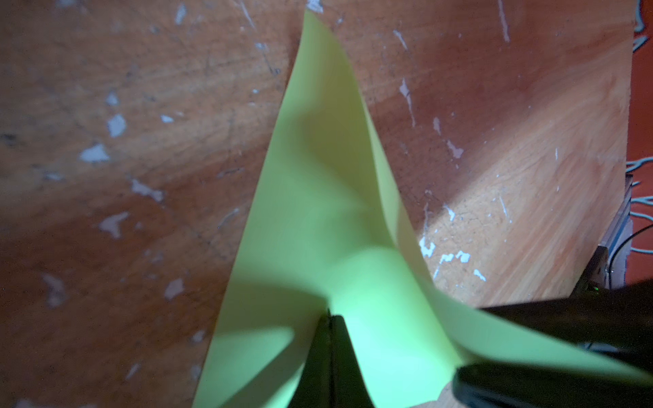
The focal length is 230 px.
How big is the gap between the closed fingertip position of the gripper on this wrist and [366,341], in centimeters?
2.0

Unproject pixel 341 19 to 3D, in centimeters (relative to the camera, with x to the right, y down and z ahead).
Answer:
(0.5, -6.5, 8.8)

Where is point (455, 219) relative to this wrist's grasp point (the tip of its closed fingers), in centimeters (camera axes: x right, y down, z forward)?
(7.8, -3.8, 4.5)

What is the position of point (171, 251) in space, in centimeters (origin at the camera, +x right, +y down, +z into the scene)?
(-4.6, 1.5, 6.7)

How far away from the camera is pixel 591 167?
11.27 inches

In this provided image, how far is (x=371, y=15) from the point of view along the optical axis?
94mm

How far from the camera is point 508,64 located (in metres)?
0.15

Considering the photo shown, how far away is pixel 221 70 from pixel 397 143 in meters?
0.08

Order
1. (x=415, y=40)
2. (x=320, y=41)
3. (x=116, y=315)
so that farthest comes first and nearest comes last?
(x=415, y=40)
(x=320, y=41)
(x=116, y=315)

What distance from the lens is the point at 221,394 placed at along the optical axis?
77 millimetres

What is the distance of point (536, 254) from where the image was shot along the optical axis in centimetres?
21.6

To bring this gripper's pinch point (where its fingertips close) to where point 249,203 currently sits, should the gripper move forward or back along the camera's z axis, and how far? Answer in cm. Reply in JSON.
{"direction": "back", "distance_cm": 1.8}

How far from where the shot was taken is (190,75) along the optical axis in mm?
65

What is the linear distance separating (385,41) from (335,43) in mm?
27

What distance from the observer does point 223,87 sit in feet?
0.23

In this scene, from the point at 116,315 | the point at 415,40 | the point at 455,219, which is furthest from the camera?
the point at 455,219

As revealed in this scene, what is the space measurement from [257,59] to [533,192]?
9.43 inches

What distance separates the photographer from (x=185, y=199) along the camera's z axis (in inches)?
2.65

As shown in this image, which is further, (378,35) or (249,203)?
(378,35)

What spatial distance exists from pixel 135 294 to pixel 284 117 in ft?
0.22

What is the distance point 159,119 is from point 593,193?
0.46m

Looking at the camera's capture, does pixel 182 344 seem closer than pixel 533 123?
Yes

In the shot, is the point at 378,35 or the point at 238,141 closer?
the point at 238,141

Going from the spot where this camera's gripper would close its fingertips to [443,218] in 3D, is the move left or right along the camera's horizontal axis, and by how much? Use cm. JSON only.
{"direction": "right", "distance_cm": 6.7}

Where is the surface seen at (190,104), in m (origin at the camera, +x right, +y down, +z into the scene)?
(-0.040, -0.025, 0.066)

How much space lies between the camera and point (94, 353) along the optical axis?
6.0 centimetres

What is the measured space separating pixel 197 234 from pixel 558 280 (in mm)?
367
